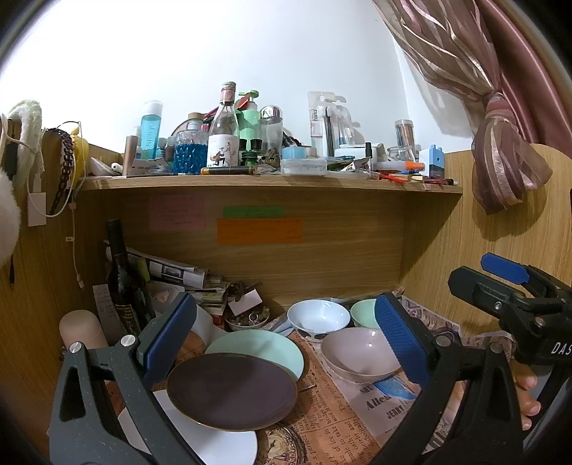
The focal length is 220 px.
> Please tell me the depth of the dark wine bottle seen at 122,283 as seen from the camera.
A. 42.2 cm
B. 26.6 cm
B.
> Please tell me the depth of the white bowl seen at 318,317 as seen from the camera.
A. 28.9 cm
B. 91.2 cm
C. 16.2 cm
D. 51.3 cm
D.
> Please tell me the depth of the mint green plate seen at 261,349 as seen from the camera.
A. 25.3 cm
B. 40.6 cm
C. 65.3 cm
B.
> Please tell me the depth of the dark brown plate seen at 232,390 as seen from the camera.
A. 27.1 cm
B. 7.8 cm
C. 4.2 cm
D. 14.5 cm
A.
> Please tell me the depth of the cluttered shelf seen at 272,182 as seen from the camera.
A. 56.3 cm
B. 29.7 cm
B.
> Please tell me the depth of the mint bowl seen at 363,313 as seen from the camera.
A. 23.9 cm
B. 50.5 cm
B.
